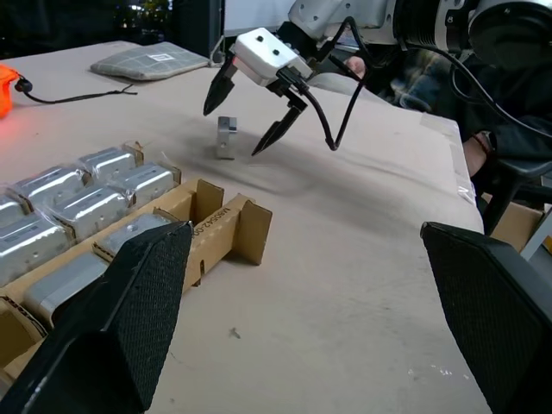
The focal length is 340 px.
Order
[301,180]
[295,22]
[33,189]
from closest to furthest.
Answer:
[33,189], [295,22], [301,180]

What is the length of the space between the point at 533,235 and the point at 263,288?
137.6 cm

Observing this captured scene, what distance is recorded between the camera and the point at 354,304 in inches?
9.45

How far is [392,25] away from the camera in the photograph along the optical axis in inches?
12.08

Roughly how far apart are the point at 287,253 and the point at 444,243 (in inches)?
7.57

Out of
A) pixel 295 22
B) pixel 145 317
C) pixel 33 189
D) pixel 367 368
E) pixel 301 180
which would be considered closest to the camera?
pixel 145 317

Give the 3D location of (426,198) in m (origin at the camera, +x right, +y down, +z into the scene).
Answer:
(0.167, -0.012, 0.381)

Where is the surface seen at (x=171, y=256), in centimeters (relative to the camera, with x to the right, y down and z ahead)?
(-2.6, 1.2, 8.5)

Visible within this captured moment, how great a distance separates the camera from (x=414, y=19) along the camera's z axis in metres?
0.295

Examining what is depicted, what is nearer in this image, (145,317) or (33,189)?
(145,317)

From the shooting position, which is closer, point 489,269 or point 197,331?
point 489,269

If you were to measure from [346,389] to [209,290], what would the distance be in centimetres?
10.7

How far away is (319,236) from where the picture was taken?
0.298 metres

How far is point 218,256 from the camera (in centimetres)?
24.7

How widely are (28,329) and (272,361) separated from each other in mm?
126

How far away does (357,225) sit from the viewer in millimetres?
319

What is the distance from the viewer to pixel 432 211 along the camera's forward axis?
14.16 inches

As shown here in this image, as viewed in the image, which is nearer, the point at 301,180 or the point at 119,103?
the point at 301,180

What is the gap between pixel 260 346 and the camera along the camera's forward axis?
204 millimetres

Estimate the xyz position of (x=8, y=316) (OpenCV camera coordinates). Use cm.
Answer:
(-13.3, 5.3, 16.6)

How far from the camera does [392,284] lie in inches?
10.29

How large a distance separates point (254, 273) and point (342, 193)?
0.511ft

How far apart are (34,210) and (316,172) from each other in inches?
10.79
